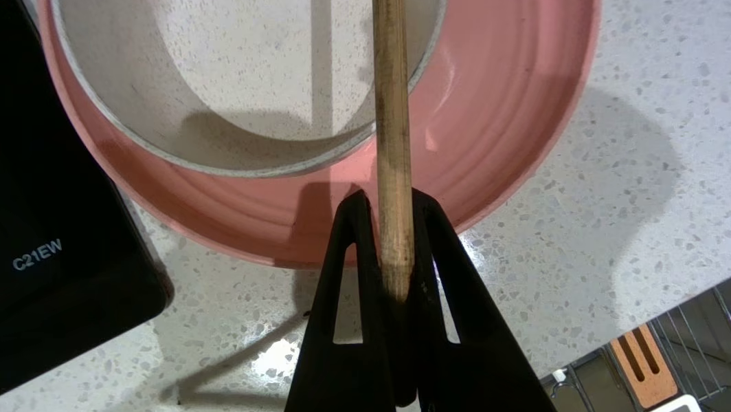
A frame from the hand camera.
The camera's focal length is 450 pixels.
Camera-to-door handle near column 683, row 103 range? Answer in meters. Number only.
No door handle in view.
